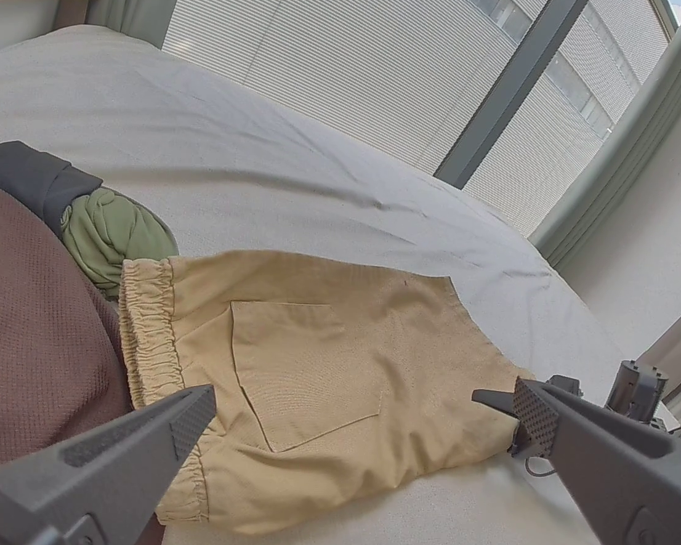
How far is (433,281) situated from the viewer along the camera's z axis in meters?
0.51

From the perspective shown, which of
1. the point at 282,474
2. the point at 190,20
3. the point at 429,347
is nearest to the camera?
the point at 282,474

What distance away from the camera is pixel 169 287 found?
198 mm

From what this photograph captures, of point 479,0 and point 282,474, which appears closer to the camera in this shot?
point 282,474

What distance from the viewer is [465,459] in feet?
0.93

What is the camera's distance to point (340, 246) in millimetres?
486

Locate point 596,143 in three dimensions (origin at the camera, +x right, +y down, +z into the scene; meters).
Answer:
(1.447, -0.687, 1.378)

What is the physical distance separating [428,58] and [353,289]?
1.19 meters

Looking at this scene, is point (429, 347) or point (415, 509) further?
point (429, 347)

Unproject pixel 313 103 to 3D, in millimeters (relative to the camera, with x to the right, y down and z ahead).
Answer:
(-111, -655, 1135)

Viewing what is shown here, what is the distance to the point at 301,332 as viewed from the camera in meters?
0.30

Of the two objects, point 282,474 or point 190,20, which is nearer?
point 282,474

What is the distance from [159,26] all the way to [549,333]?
1.43m

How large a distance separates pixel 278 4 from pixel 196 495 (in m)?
1.26

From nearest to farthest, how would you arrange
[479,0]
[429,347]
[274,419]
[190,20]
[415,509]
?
[274,419] → [415,509] → [429,347] → [190,20] → [479,0]

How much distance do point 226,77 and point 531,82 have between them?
1.28 metres

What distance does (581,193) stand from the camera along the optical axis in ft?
4.73

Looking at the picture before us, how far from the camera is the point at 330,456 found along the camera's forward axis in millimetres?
206

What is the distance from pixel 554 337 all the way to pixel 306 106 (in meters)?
1.13

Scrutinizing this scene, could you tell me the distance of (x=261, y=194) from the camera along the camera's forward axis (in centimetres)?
47.8

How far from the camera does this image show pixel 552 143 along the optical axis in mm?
1340

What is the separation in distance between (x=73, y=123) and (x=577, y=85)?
1863 millimetres

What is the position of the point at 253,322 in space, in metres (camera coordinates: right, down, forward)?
(-0.070, 0.042, 0.258)
